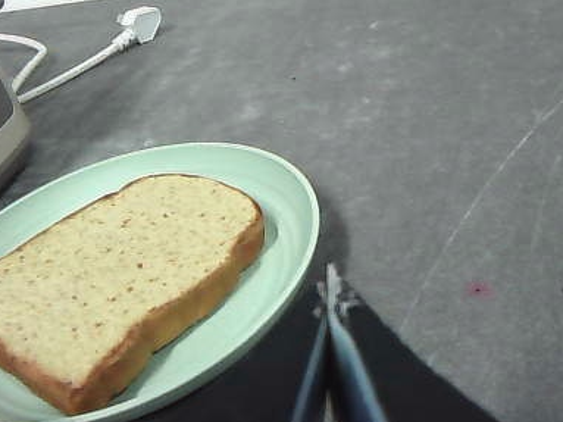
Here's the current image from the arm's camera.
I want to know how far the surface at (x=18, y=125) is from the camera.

approx. 47.9 centimeters

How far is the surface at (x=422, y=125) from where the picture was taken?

approx. 41.8 centimeters

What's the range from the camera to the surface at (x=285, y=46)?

approx. 58.2 centimeters

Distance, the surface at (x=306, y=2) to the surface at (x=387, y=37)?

approx. 14.7 centimeters

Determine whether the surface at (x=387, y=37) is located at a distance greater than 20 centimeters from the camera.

yes

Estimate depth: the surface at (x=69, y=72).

approx. 62.4 centimeters

